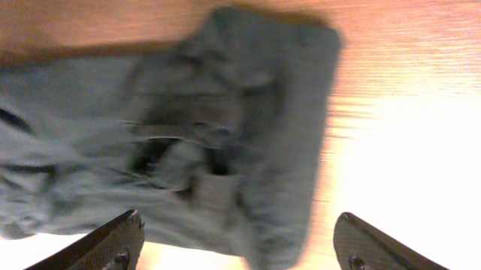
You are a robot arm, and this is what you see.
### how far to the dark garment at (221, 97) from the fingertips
approximately 0.152 meters

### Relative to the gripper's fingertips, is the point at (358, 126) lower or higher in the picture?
higher

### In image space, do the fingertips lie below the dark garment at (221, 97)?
yes

